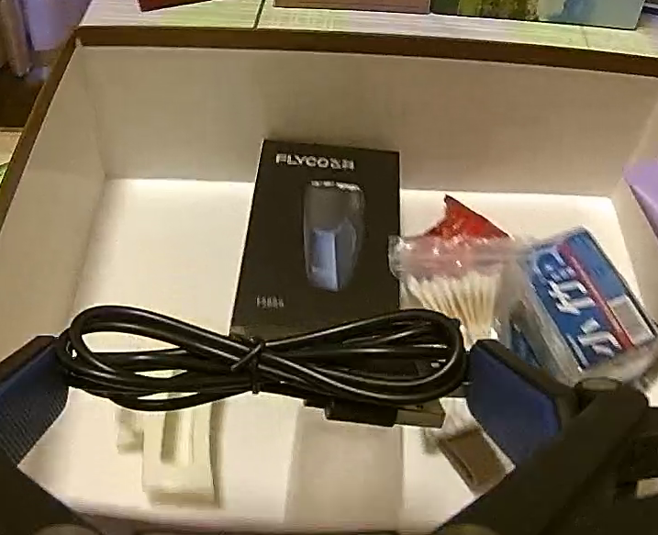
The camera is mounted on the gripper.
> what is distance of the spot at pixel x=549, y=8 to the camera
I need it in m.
0.543
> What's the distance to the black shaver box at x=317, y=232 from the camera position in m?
0.344
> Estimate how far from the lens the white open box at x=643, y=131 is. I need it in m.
0.381
